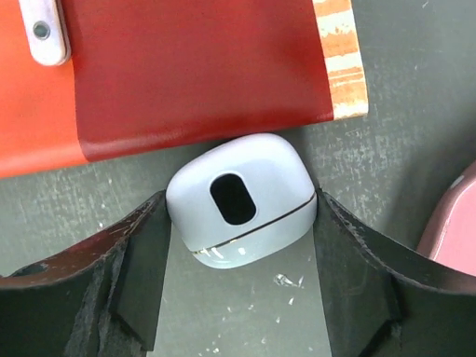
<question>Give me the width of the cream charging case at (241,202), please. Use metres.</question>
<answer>approx. 0.052 metres</answer>
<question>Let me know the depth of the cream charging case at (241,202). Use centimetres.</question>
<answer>approx. 13.1 centimetres</answer>
